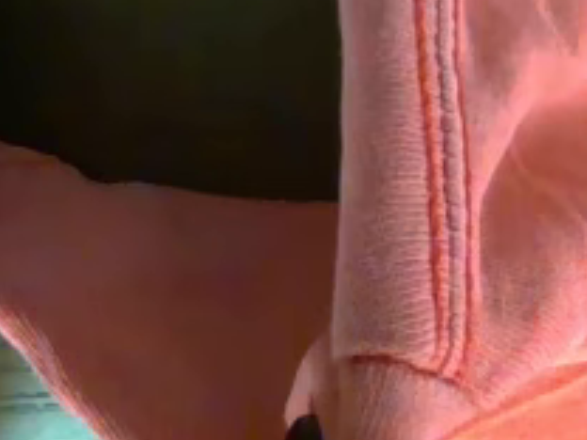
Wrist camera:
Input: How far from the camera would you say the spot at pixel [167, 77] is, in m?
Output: Approximately 0.211m
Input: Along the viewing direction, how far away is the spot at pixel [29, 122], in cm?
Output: Approximately 22.1cm
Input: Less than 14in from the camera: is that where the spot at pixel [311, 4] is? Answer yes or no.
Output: Yes
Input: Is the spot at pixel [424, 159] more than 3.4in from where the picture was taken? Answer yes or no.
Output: Yes
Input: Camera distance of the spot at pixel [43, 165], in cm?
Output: Approximately 20.9cm
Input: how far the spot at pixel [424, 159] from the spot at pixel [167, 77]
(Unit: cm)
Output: Approximately 11.2cm
